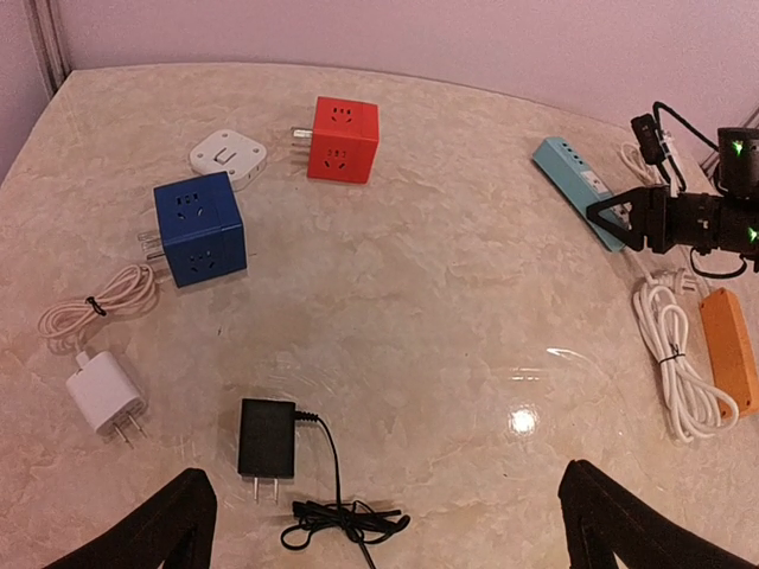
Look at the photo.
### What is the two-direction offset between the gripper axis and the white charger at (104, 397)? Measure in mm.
Left by 178 mm; down by 75 mm.

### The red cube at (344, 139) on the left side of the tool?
Yes.

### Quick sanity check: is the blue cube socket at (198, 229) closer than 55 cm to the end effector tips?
Yes.

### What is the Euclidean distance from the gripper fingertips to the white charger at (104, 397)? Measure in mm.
220 mm.

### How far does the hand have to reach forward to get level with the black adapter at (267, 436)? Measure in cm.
11.2 cm.

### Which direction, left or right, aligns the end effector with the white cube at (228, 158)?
Left.

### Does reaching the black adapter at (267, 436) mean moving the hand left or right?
Left.

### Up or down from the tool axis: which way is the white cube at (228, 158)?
Up.

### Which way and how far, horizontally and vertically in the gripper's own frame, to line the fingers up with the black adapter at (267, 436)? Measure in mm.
Left by 70 mm; down by 102 mm.

